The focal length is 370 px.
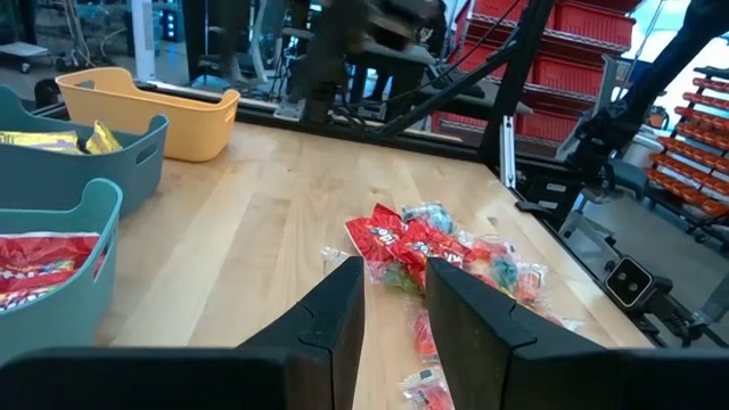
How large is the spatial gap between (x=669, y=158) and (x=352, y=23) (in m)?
4.396

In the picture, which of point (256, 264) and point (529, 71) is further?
point (529, 71)

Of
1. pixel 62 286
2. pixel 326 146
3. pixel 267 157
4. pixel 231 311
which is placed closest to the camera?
pixel 62 286

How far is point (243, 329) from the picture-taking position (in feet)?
0.908

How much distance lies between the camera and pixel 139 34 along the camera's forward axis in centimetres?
337.1

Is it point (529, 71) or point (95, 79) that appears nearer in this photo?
point (95, 79)

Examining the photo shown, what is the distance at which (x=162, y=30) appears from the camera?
420.6cm

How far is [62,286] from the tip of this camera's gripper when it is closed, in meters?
0.176

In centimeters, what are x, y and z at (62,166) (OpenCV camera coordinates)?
(-24.7, -3.4, 29.5)

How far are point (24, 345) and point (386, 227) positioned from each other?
31.1 centimetres

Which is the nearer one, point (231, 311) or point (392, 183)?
point (231, 311)

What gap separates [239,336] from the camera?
0.889ft

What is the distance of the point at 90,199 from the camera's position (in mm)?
269

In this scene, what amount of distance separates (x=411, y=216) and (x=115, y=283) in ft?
1.021

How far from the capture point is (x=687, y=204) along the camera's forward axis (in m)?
3.480

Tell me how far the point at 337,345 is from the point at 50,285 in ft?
0.845

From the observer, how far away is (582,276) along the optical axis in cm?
44.8

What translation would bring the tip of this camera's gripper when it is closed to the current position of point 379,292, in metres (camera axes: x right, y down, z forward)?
(0.002, 0.059, 0.236)

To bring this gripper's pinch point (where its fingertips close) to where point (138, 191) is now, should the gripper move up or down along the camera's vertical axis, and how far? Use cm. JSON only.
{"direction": "up", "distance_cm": 3.6}

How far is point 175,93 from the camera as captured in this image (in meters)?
0.726

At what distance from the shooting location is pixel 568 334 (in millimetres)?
63

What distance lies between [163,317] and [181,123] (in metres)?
0.286

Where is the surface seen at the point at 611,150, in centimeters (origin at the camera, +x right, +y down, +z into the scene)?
(54.0, -12.9, 81.0)

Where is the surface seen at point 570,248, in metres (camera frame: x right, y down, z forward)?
(0.282, 0.055, 0.510)

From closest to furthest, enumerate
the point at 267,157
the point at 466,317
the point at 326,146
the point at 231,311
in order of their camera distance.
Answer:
the point at 466,317
the point at 231,311
the point at 267,157
the point at 326,146

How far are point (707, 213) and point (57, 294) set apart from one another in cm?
458.8

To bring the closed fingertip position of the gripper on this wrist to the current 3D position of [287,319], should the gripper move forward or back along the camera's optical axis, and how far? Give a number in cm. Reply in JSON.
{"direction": "back", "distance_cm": 4.3}
